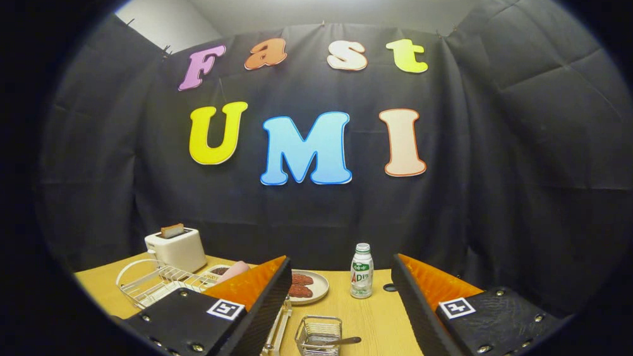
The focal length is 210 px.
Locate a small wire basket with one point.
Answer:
(316,334)

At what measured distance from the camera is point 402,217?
70.1cm

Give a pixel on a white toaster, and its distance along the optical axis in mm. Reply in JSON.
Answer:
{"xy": [177, 247], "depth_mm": 528}

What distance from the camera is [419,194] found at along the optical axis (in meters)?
0.70

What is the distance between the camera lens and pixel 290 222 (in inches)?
29.56

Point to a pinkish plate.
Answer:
[234,269]

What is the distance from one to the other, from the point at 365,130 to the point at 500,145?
52.5 cm

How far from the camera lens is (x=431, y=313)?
6.0 centimetres

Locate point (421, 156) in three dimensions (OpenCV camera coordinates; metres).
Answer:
(0.394, -0.093, 0.706)

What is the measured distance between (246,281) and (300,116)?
0.75 metres

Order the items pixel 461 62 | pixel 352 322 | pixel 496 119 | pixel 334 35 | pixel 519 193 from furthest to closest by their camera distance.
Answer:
pixel 334 35
pixel 461 62
pixel 496 119
pixel 519 193
pixel 352 322

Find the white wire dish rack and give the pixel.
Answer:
[152, 282]

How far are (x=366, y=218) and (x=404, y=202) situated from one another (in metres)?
0.16

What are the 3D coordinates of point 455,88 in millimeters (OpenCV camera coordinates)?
(600, -462, 681)

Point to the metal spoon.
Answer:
[342, 341]

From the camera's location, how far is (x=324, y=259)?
0.72 metres

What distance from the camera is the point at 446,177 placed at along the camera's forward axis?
699 millimetres

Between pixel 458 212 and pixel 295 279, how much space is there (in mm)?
684

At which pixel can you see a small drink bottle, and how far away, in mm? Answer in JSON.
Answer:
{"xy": [362, 270], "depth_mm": 460}

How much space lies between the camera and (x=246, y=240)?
30.32 inches

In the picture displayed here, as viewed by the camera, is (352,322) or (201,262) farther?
(201,262)

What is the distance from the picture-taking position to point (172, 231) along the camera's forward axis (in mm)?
579
